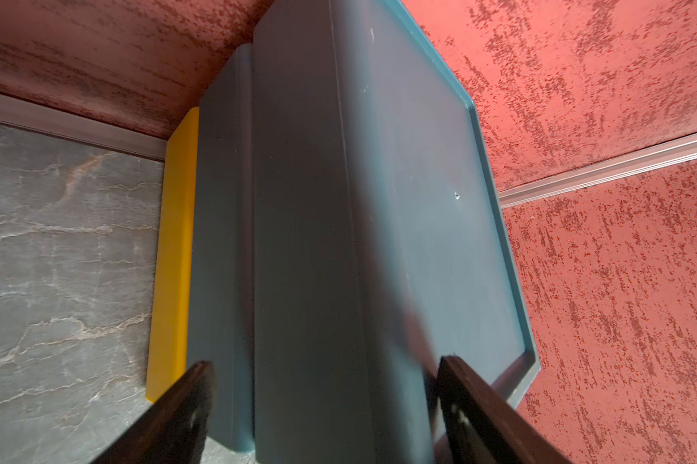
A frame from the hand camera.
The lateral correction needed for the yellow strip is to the left.
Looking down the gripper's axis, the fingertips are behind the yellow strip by 10.8 centimeters.
